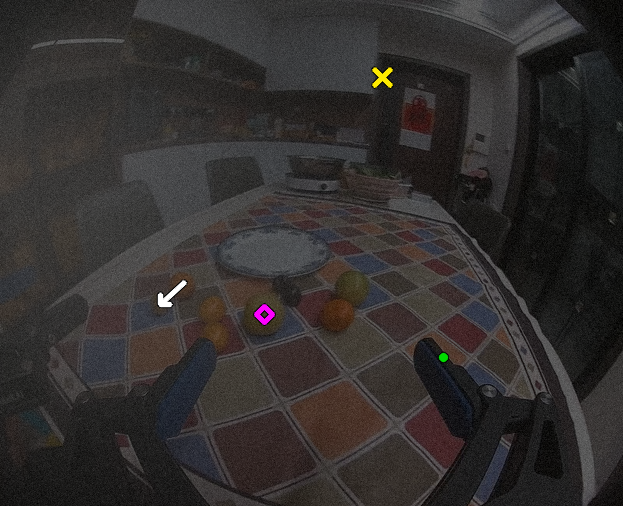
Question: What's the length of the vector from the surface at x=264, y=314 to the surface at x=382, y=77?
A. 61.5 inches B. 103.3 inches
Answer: B

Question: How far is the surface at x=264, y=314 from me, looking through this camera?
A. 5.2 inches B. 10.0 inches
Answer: B

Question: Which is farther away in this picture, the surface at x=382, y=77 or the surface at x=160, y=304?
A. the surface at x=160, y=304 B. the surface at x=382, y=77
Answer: B

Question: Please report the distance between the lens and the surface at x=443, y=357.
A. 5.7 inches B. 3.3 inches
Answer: B

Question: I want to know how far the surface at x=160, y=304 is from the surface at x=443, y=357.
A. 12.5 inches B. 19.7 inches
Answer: A

